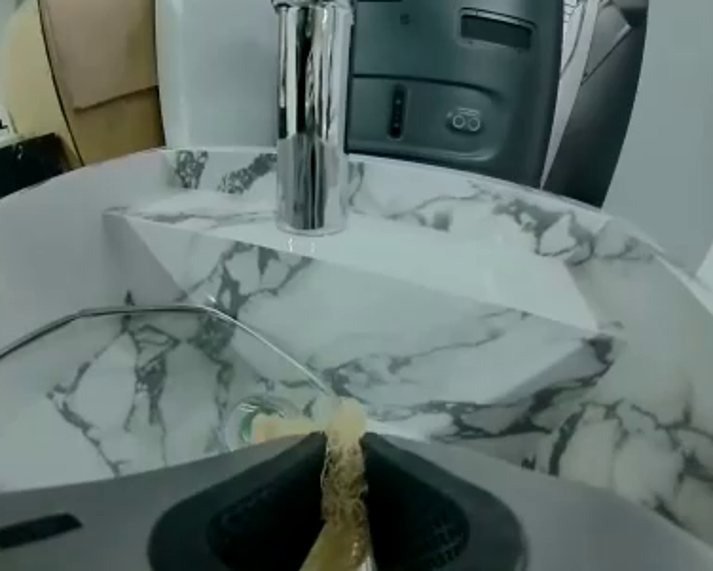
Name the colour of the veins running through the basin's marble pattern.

The veins in the marble pattern are dark grey.

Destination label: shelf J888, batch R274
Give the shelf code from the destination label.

J888

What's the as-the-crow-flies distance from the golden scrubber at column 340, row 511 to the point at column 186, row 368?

20.0 centimeters

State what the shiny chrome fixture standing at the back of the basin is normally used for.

It is normally used to supply running water for washing.

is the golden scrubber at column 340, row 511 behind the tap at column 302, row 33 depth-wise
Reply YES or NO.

NO

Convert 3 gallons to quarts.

12 quarts

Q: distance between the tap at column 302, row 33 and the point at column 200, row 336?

24.3 centimeters

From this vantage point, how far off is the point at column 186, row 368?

22.8 centimeters

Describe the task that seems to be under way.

The gripper seems to be cleaning the sink with something held in its jaws.

